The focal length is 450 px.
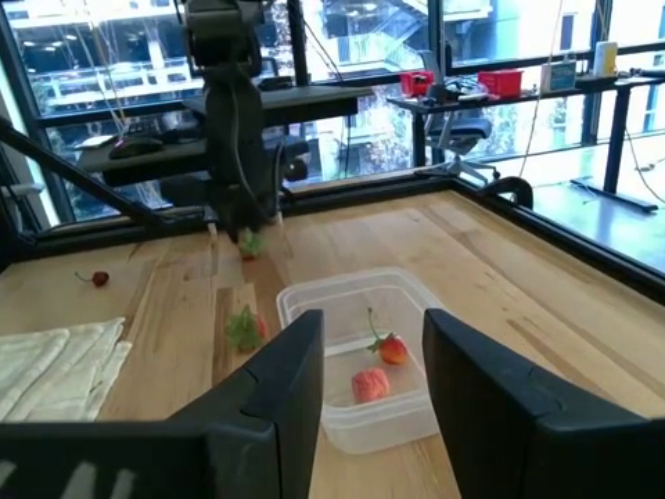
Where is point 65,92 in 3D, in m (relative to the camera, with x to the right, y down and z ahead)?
(-1.891, -1.115, 3.179)

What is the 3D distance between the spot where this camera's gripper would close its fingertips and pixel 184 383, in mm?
322

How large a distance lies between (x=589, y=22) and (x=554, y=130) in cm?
89.5

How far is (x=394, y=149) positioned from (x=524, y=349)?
10.373 ft

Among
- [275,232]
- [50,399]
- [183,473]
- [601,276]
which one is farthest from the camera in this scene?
[275,232]

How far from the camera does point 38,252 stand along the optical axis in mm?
703

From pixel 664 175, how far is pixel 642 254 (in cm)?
142.4

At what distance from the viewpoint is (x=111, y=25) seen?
3093 mm

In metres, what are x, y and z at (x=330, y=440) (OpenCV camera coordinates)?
(-0.001, 0.134, 0.315)

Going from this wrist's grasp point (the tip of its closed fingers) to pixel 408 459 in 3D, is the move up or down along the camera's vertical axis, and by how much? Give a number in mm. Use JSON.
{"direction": "down", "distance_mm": 119}

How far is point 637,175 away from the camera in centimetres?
323.0

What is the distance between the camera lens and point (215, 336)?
1.474 feet

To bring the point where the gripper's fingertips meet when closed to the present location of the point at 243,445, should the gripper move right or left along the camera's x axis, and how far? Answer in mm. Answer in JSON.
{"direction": "left", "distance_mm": 20}

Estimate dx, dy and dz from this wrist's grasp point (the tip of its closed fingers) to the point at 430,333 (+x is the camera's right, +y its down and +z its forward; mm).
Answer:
(10, -1, -12)

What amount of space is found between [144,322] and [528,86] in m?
2.56

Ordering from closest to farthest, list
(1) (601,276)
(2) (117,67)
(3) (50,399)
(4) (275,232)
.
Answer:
1. (3) (50,399)
2. (1) (601,276)
3. (4) (275,232)
4. (2) (117,67)

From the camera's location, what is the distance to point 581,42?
353.4 centimetres

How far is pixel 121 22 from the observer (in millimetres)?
3096

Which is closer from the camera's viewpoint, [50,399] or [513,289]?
[50,399]

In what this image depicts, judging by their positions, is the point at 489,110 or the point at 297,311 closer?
the point at 297,311

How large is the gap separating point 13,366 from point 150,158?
2.442 feet

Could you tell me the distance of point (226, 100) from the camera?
0.48m

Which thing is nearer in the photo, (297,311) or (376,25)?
(297,311)

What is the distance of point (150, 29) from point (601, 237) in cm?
319.2

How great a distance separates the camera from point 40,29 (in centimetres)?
303.0

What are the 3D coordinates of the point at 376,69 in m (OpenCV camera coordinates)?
(0.332, -1.364, 3.415)

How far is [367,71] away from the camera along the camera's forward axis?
134.22 inches
